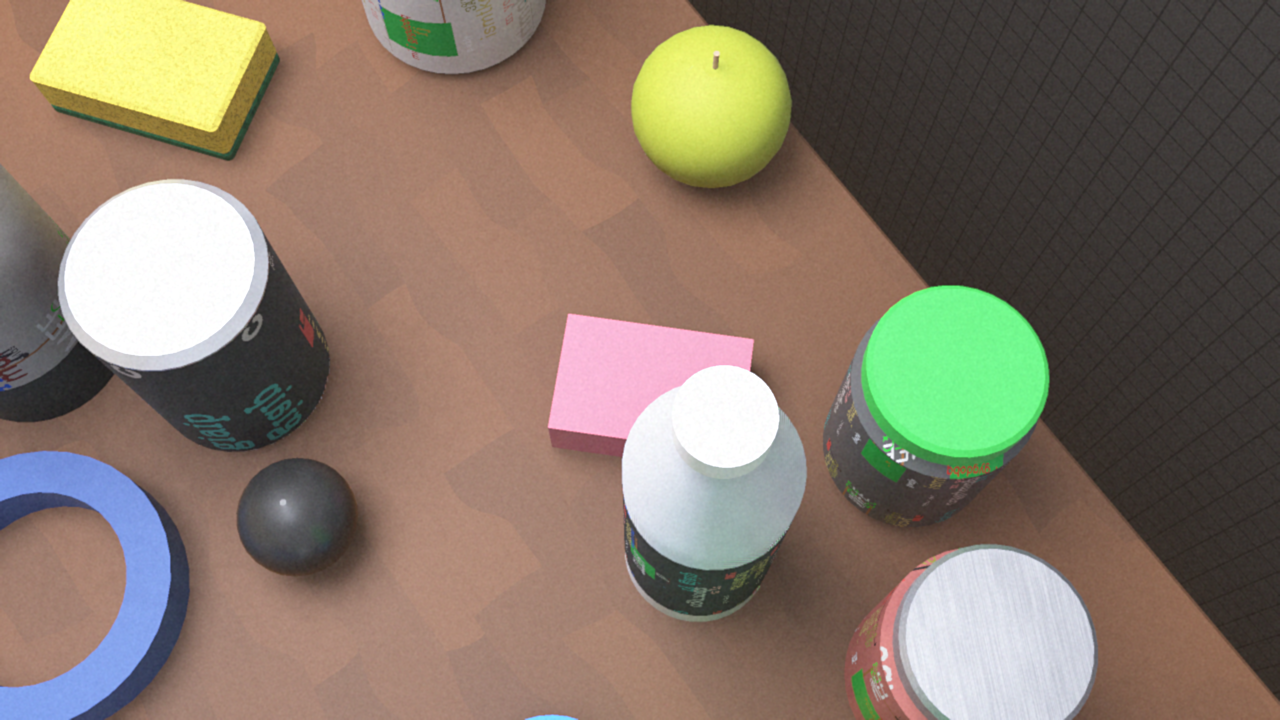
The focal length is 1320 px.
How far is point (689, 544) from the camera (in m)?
0.41
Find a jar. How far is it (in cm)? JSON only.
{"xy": [974, 642], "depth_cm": 42.5}
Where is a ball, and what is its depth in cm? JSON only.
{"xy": [296, 517], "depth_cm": 50.1}
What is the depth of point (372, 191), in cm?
59.9
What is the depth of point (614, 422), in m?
0.53
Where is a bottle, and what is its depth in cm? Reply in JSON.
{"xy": [709, 493], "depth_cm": 39.3}
